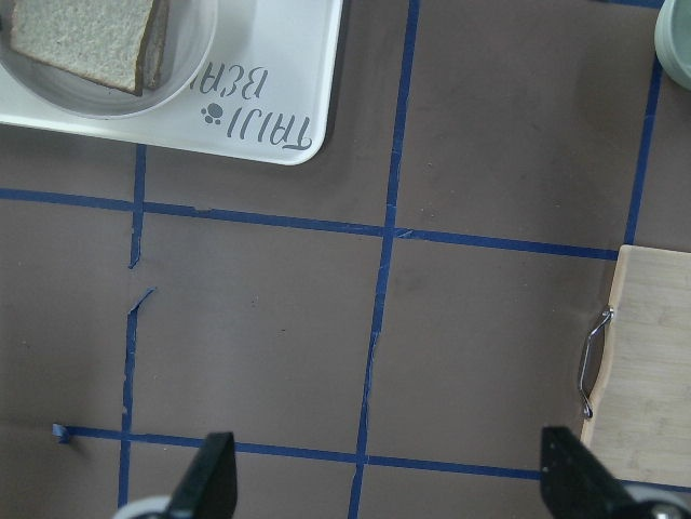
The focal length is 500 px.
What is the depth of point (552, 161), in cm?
48.0
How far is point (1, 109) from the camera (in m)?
0.47
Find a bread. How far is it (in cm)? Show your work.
Position in the image: (97, 40)
Edges: (13, 47), (162, 47)
Apparent size = 162 - 13 = 149 px
Actual size ~ 13.0 cm
Distance = focal length * actual size / apparent size = 500 * 13.0 / 149 = 43.6 cm
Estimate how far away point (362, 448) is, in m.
0.52
